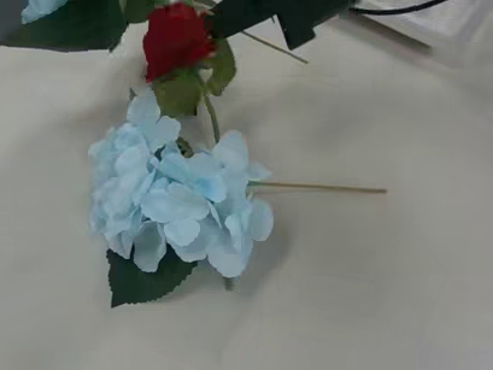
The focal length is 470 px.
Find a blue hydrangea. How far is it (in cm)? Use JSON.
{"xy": [142, 191], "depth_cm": 34.4}
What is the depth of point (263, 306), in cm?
38.1
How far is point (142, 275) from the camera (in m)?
0.37
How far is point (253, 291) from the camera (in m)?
0.39
